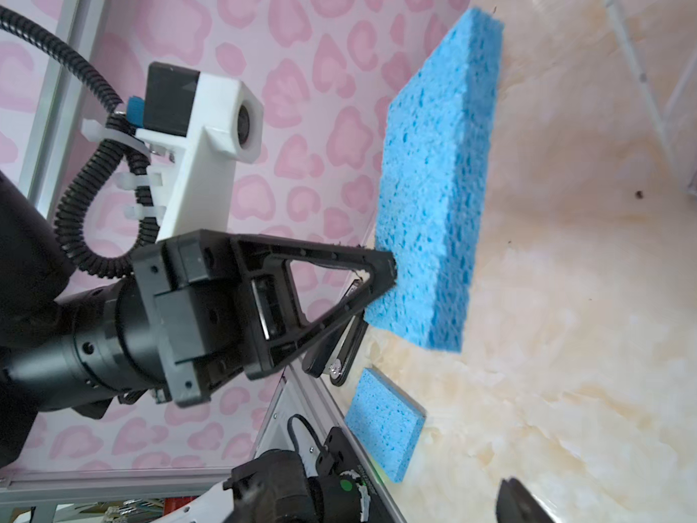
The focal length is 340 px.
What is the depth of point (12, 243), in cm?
14.1
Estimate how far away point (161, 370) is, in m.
0.165
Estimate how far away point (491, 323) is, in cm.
33.9
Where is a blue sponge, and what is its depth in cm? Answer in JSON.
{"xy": [442, 110], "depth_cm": 13.5}
